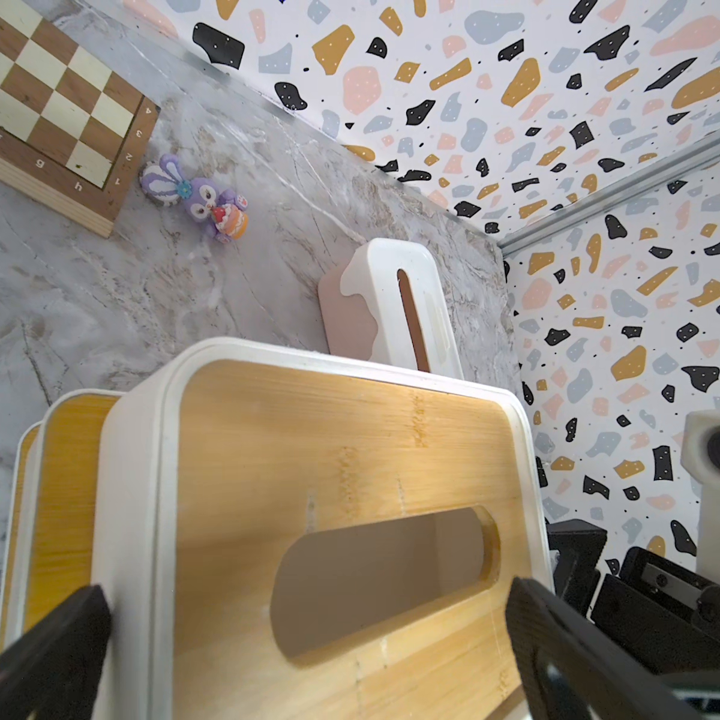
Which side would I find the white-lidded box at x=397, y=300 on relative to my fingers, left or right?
Right.

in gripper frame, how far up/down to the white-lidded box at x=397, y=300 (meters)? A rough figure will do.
Down by 0.04 meters.

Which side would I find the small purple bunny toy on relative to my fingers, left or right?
Left.

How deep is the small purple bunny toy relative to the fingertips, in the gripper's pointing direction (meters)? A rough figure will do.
0.33 meters.

